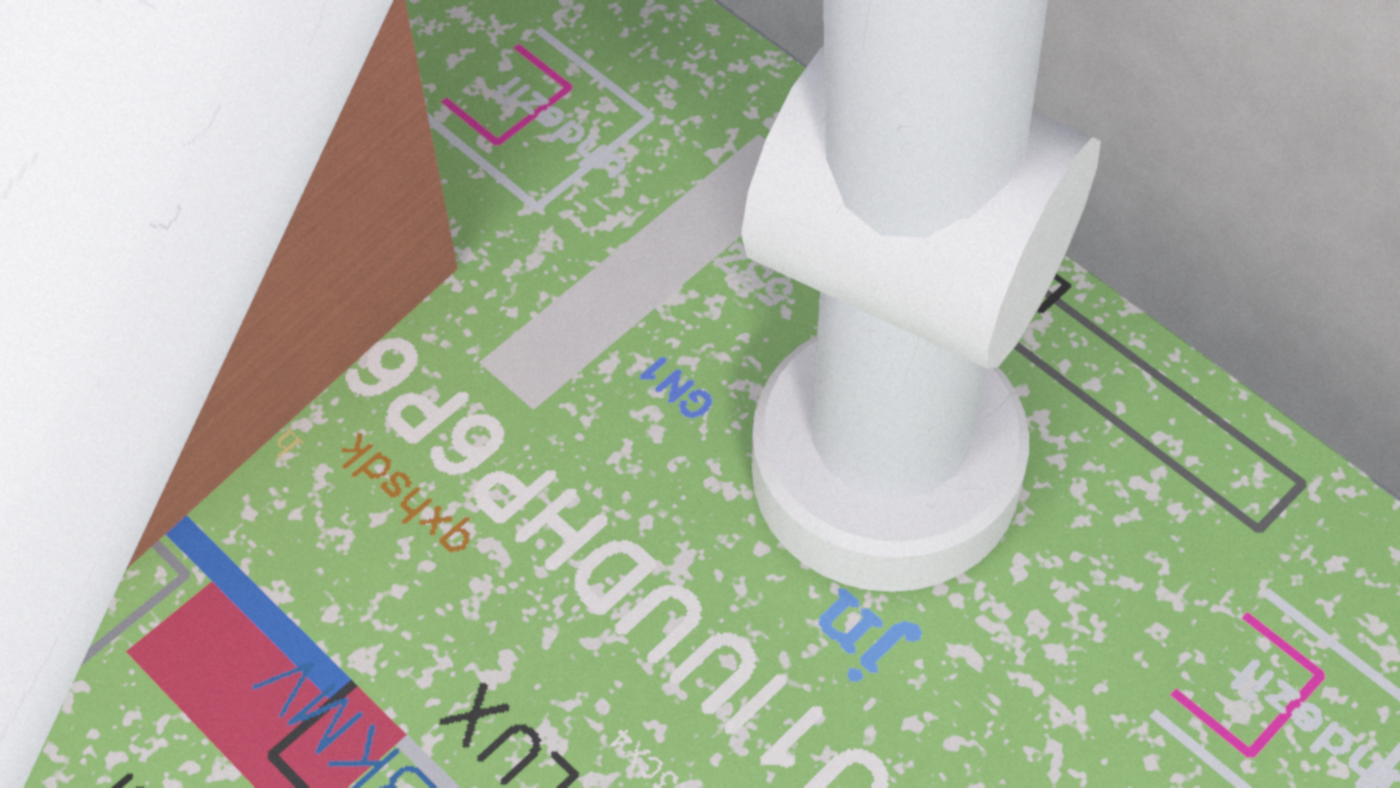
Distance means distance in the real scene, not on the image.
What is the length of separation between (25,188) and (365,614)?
58.1cm

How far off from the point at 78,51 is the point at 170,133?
0.42 inches

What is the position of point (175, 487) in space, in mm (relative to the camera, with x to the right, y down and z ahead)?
(-190, 34, 747)

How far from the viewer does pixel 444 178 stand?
0.845 meters

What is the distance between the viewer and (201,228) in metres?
0.185

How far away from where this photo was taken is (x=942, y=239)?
0.585 meters

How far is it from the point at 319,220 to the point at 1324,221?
70.6 cm

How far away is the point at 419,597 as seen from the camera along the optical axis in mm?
745

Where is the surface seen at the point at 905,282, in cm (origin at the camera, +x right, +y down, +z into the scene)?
(5.9, -3.2, 59.6)

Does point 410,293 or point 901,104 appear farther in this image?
point 410,293

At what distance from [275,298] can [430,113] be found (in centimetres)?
16.2

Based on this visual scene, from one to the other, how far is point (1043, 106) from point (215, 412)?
754 mm

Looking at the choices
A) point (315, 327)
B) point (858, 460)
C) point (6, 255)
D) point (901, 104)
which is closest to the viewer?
point (6, 255)

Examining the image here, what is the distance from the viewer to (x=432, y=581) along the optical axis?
2.456 ft

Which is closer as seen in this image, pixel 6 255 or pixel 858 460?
pixel 6 255

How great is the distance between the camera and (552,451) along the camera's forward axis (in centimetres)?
77.6

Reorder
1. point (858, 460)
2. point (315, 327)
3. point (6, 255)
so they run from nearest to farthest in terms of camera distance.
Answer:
point (6, 255)
point (858, 460)
point (315, 327)

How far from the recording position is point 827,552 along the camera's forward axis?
0.727 metres

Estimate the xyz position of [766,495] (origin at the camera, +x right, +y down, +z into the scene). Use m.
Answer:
(0.024, 0.036, 0.739)

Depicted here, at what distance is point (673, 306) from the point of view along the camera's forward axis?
2.658ft

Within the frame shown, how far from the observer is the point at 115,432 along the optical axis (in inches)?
7.29

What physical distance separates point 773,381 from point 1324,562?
8.28 inches

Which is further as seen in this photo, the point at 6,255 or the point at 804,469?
the point at 804,469
